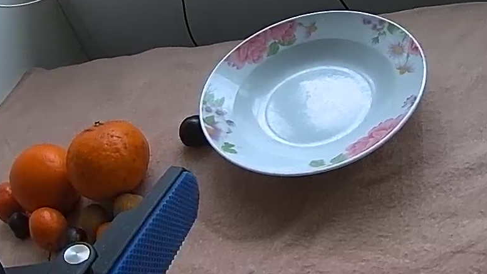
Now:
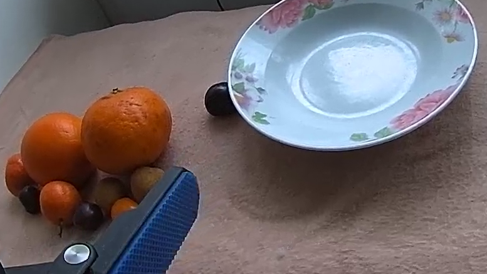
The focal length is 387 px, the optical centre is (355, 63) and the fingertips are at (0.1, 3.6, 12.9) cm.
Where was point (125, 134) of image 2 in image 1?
[107, 164]
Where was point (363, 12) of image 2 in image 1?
[323, 47]
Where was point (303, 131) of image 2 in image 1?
[268, 160]
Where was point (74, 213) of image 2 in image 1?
[61, 238]
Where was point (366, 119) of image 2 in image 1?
[325, 147]
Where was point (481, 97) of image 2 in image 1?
[432, 123]
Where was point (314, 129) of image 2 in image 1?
[278, 157]
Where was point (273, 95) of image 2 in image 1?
[241, 127]
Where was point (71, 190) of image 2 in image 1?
[58, 216]
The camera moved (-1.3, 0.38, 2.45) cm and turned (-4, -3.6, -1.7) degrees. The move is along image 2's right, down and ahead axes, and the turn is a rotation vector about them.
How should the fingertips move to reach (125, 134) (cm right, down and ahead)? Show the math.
Same point in image 1: (107, 164)
Lens distortion: too large to triangulate
Estimated depth ≈ 21.8 cm
Right of the camera ≈ -15.0 cm
Down from the camera ≈ 4.7 cm
From the fingertips = (right, down, depth) - fingertips = (-15.0, 4.7, 21.8) - (0.1, 3.6, 12.9) = (-15.1, 1.1, 8.9) cm
Would the fingertips close on that exact spot? no
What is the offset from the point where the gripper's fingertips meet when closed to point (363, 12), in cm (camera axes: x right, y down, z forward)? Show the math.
Same point in image 1: (323, 47)
Lens distortion: small
Without the rotation = (323, 47) rotated by (4, 3.6, 1.7) degrees = (348, 19)
Disparity in x = 348 - 363 = -15 px
Pixels from centre = 348 - 355 = -7 px
Depth = (focal length * move right - pixels from centre * move ahead) / disparity = (387 * (-1.3) - (-7) * 2.45) / (-15) = (-503.1 - (-17.15)) / (-15) = -485.95 / (-15) = 32.4 cm
Right of the camera = (x - centre x) * depth / focal length = (363 - 355) * 32.4 / 387 = 0.7 cm
Down from the camera = (y - centre y) * depth / focal length = (12 - 63) * 32.4 / 387 = -4.3 cm
From the fingertips = (right, down, depth) - fingertips = (0.7, -4.3, 32.4) - (0.1, 3.6, 12.9) = (0.6, -7.9, 19.5) cm
Would the fingertips close on that exact spot? no
